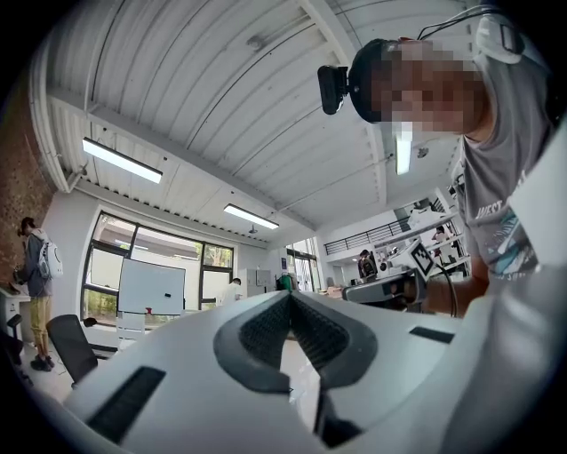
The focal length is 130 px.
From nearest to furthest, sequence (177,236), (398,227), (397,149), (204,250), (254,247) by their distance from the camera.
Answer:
1. (397,149)
2. (177,236)
3. (204,250)
4. (254,247)
5. (398,227)

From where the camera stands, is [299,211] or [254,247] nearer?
[299,211]

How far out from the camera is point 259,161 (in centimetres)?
172.4

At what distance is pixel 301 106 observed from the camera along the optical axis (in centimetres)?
110.9

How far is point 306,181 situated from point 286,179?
0.346 meters

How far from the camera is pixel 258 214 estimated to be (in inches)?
118.72

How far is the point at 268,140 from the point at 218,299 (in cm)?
314.9

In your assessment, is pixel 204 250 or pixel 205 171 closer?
pixel 205 171

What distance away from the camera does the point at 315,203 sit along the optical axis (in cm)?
278.7

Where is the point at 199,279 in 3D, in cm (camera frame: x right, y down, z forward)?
(-209.3, 130.5, 291.6)

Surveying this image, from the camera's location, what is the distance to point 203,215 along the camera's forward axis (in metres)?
2.790

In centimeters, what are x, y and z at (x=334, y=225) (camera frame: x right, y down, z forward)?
(141.2, -5.0, 357.6)

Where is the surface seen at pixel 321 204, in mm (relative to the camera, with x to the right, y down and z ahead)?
(828, -490, 2866)

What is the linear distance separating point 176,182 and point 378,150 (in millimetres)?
3112

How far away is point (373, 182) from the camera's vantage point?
7.464 ft

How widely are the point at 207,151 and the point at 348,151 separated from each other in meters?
1.910

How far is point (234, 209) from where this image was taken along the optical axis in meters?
2.055

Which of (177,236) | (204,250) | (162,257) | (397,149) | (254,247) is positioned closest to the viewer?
(397,149)

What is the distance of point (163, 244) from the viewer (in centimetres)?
254.5

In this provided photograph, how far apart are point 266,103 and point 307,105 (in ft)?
1.376

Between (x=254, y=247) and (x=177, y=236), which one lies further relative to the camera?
(x=254, y=247)

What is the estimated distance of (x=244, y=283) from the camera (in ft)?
10.460

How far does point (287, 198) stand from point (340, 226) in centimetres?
180.8
